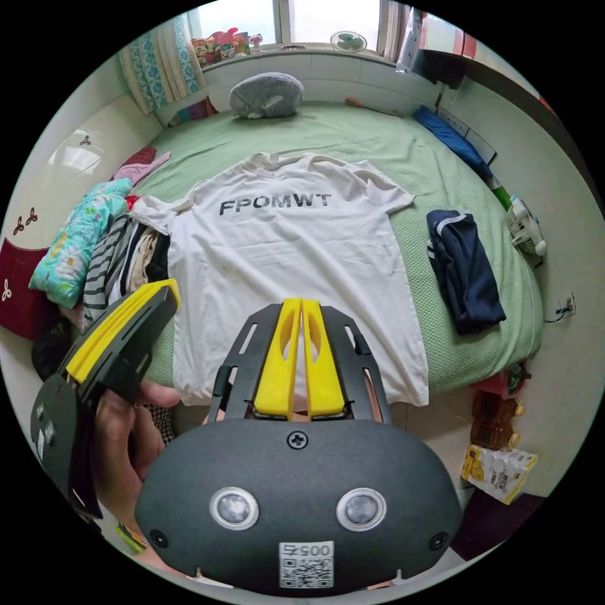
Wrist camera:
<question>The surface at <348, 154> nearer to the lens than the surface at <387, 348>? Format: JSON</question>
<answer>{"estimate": false}</answer>
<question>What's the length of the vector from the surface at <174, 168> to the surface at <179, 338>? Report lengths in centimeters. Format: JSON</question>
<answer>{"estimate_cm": 78.1}</answer>
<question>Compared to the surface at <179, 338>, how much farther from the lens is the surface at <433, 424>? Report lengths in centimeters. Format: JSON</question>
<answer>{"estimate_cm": 34.0}</answer>
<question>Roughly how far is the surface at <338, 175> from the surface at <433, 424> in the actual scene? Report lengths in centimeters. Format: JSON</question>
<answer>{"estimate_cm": 121.2}</answer>
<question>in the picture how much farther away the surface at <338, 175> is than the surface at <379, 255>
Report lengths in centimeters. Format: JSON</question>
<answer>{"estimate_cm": 5.3}</answer>
